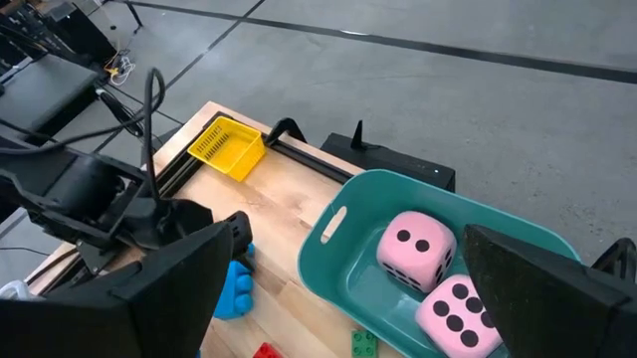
> Robot self-check: advance 10 centimetres in gripper direction; still short of the green block at (363, 339)? True or false?
True.
> Find: distance between gripper tips and the pink die at (416, 247).
33 centimetres.
> If the gripper moves 50 centimetres in the direction it points, is it still short of the teal tub at (343, 276), or not? True or false?
False.
> How far vertically does the green block at (363, 339) sit from the gripper's forward line, in the gripper's own frame?
Down 29 centimetres.
